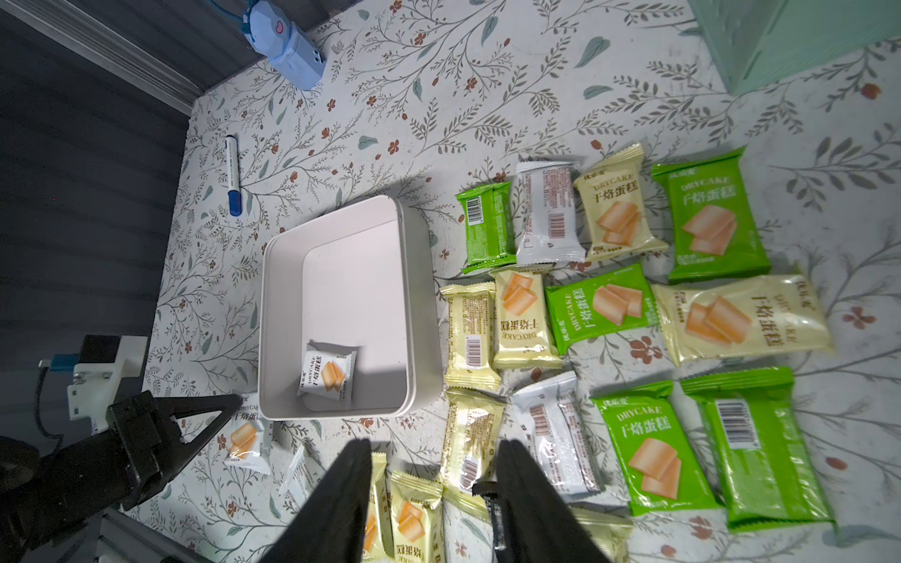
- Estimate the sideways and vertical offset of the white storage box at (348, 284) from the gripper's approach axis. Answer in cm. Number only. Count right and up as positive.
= (-10.6, -8.7)
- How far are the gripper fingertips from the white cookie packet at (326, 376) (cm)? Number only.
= 28.0
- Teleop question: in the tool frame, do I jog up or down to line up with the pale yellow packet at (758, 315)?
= down
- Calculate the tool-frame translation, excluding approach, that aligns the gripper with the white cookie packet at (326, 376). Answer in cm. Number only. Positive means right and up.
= (-12.2, -15.6)
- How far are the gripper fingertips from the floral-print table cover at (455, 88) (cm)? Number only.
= 36.2
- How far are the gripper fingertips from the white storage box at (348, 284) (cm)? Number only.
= 29.9
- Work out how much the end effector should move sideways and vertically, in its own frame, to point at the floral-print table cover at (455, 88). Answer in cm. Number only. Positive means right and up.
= (1.8, 10.5)
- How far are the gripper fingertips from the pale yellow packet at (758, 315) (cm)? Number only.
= 22.8
